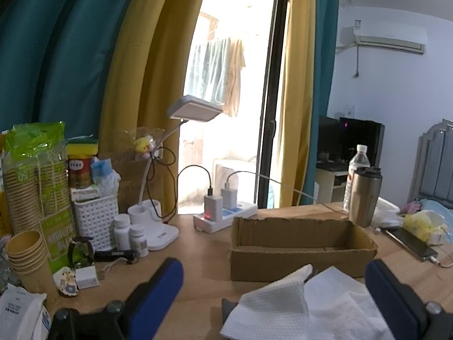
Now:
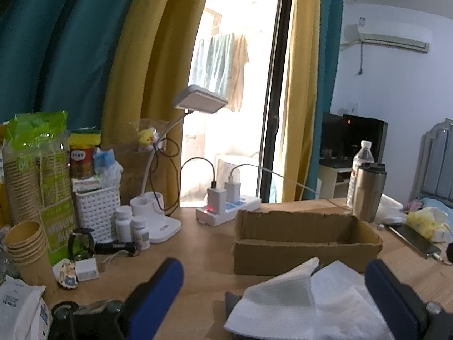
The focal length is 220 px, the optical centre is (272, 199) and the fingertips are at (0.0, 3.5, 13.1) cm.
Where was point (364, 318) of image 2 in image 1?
[358, 323]
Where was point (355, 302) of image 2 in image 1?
[349, 308]
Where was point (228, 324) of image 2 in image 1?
[224, 330]
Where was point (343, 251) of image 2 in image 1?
[338, 257]
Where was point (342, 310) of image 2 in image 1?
[336, 316]
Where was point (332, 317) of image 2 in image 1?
[326, 323]
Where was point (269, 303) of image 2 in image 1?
[264, 309]
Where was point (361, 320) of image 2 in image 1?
[354, 325]
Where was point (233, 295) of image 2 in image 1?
[229, 302]
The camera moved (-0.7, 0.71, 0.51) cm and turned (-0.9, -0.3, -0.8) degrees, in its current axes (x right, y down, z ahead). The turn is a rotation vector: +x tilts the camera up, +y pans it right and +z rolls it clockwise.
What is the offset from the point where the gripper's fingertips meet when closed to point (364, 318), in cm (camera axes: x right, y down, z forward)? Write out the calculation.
Same point in image 1: (358, 323)
Lens distortion: too large to triangulate
Estimated depth ≈ 20.8 cm
Right of the camera ≈ 10.6 cm
Down from the camera ≈ 13.5 cm
Offset = (right, down, depth) - fingertips = (10.6, 13.5, 20.8) - (0.0, 3.5, 13.1) = (10.6, 10.0, 7.7) cm
Would the fingertips close on that exact spot? no
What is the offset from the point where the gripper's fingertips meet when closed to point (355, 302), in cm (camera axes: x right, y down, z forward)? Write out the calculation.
Same point in image 1: (349, 308)
Lens distortion: too large to triangulate
Estimated depth ≈ 23.7 cm
Right of the camera ≈ 10.3 cm
Down from the camera ≈ 12.8 cm
Offset = (right, down, depth) - fingertips = (10.3, 12.8, 23.7) - (0.0, 3.5, 13.1) = (10.3, 9.3, 10.6) cm
Would the fingertips close on that exact spot? no
